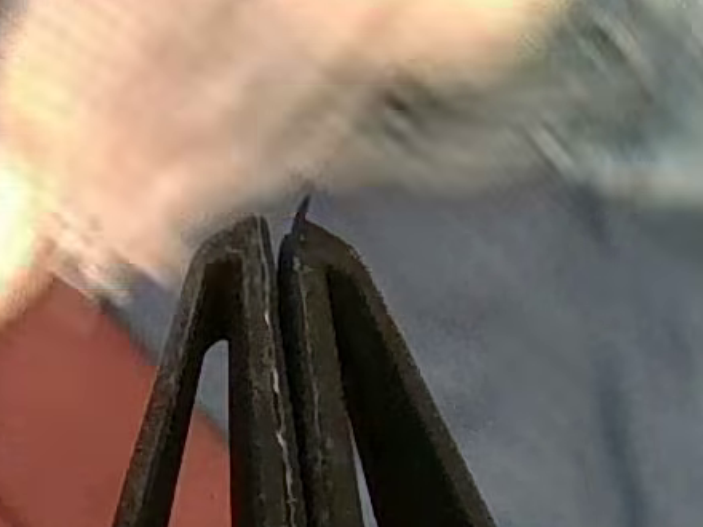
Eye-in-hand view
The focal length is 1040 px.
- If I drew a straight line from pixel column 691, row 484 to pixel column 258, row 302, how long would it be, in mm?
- Straight-line distance, pixel column 691, row 484 to pixel column 258, row 302: 159 mm.
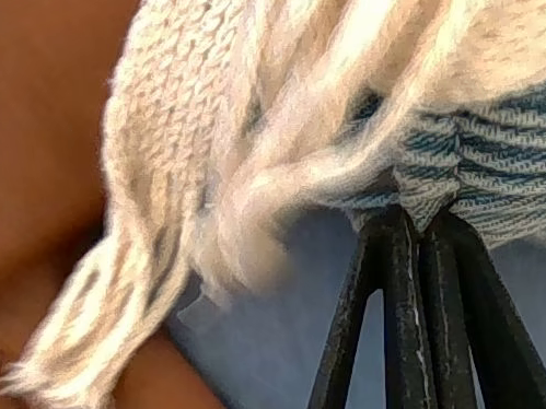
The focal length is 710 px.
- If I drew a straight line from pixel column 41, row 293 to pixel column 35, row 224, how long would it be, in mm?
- Straight-line distance, pixel column 41, row 293 to pixel column 35, row 224: 16 mm.
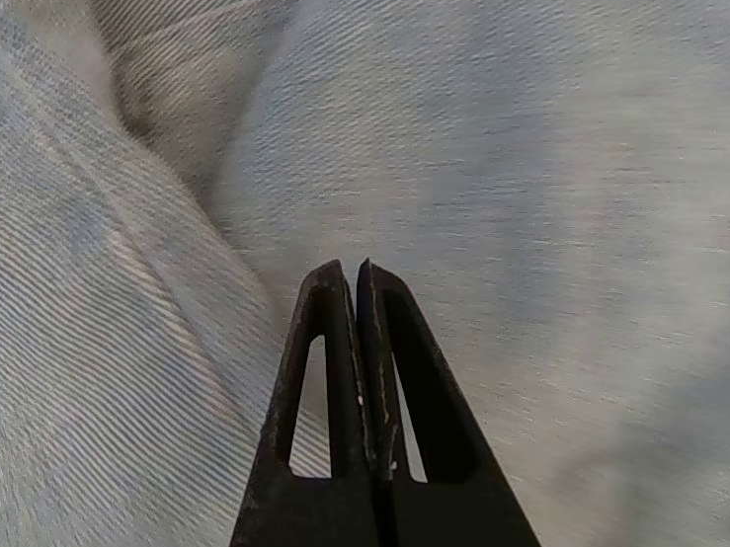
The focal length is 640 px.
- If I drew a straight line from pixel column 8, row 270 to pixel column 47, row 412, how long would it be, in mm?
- Straight-line distance, pixel column 8, row 270 to pixel column 47, row 412: 35 mm.
